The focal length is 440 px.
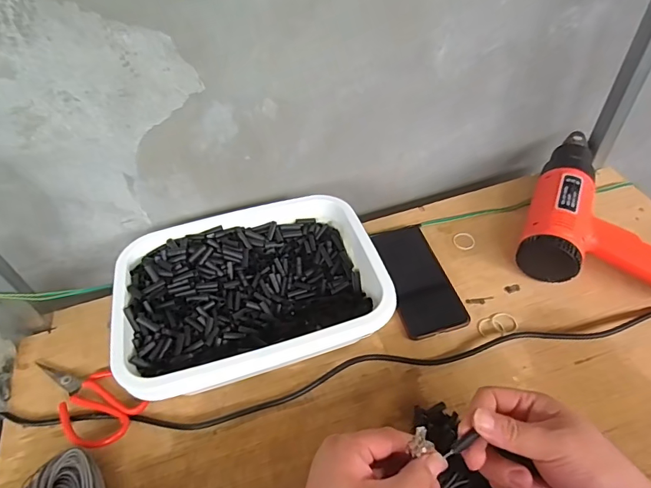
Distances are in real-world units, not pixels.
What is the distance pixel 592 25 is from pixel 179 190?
628 millimetres

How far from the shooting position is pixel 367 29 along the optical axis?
51.6cm

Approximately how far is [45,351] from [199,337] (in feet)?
0.74

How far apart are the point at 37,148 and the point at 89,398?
0.29m

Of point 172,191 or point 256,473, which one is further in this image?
point 172,191

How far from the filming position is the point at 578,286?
54.9 centimetres

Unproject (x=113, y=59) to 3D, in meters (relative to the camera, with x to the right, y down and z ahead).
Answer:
(-0.224, -0.196, 0.457)

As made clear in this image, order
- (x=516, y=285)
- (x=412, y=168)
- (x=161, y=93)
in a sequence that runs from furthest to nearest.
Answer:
1. (x=412, y=168)
2. (x=516, y=285)
3. (x=161, y=93)

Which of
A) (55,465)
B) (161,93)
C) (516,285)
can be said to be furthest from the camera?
(516,285)

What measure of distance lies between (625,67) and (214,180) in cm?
58.2

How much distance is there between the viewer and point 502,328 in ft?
1.70

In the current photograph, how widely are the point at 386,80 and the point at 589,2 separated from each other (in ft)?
1.00

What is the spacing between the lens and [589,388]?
46.3cm

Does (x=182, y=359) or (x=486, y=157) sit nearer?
(x=182, y=359)

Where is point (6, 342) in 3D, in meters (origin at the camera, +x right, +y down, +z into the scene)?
(-0.377, 0.116, 0.516)

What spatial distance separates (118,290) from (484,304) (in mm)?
432

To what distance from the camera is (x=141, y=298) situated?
0.48 metres

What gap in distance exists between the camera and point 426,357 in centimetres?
50.2

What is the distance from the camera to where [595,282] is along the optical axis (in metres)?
0.56

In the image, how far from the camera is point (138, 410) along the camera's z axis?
0.48 m

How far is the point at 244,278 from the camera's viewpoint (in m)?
0.54

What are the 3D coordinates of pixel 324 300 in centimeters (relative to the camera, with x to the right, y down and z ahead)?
(-0.2, 6.8, 52.9)

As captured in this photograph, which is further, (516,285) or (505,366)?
(516,285)
